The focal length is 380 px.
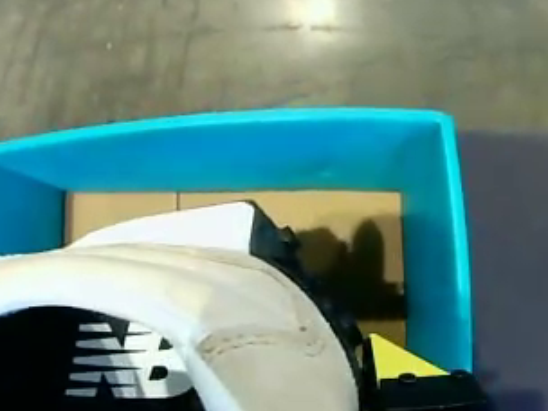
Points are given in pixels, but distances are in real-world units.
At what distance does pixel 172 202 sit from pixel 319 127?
0.193 meters

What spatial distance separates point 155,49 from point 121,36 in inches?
7.85

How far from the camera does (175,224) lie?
12.6 cm

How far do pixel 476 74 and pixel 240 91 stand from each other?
0.835m

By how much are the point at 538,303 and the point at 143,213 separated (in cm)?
40.9

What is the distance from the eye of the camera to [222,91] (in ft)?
4.085

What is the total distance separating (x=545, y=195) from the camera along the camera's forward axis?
1.057 ft

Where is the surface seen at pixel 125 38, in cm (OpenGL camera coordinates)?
(-62.5, 65.4, -134.7)

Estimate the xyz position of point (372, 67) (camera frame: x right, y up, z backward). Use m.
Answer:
(0.323, 0.472, -1.199)

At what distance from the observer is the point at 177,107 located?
1256 millimetres

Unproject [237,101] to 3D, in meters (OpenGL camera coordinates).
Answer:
(-0.130, 0.342, -1.231)

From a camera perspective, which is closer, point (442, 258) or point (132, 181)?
point (442, 258)

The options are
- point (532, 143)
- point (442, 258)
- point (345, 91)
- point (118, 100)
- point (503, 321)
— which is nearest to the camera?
point (442, 258)

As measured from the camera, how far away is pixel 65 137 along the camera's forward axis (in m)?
0.239

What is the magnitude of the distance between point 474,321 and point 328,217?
17.6 cm

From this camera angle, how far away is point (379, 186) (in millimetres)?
327

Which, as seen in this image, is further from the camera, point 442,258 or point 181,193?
point 181,193

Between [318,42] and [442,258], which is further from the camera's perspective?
[318,42]

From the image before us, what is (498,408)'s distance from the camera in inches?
11.62

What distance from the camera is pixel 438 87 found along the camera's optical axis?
1160 mm

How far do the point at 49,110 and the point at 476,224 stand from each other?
157.4 centimetres

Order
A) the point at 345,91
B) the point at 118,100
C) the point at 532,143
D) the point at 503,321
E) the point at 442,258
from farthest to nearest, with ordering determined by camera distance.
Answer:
the point at 118,100 > the point at 345,91 > the point at 532,143 > the point at 503,321 > the point at 442,258

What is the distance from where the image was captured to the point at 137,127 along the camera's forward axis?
230mm
